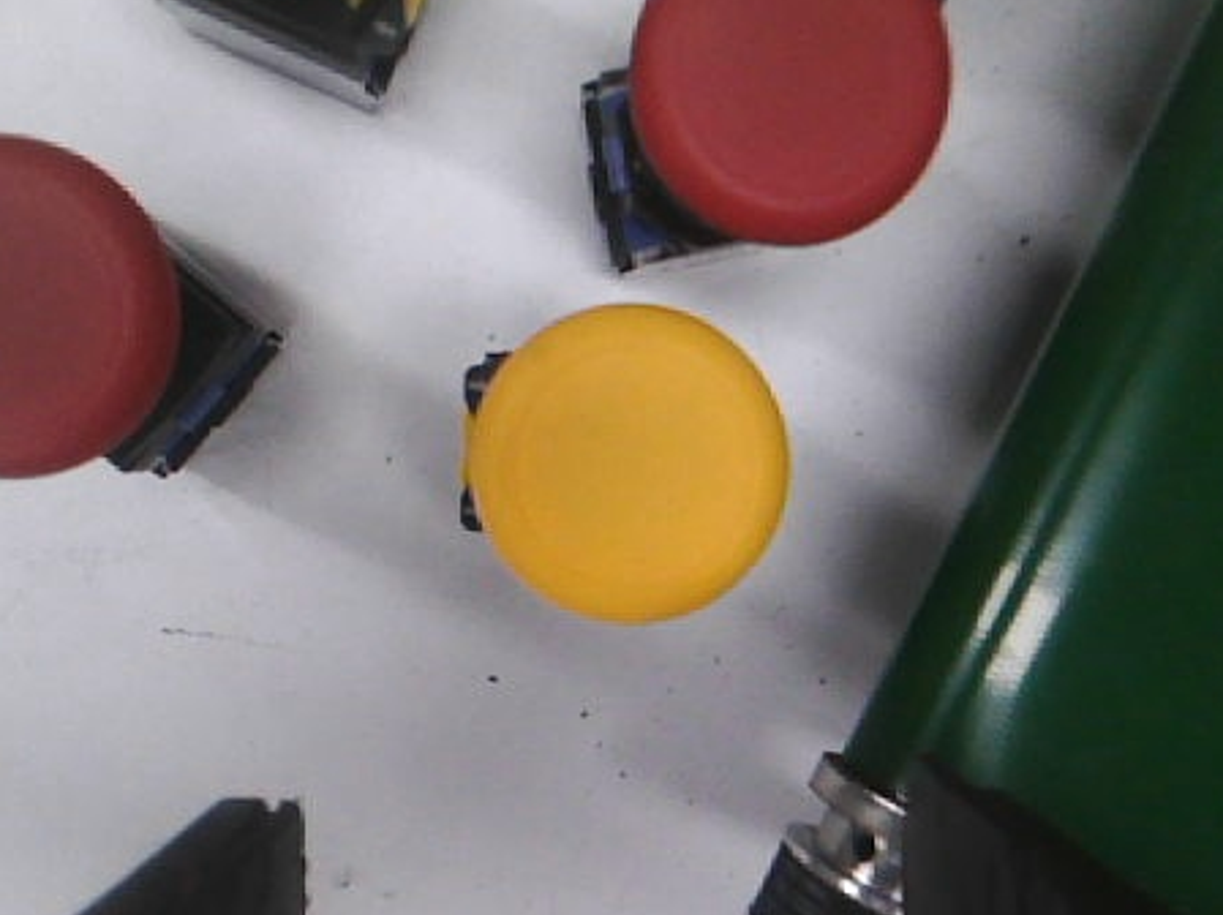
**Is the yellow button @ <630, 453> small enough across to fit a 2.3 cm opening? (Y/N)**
N

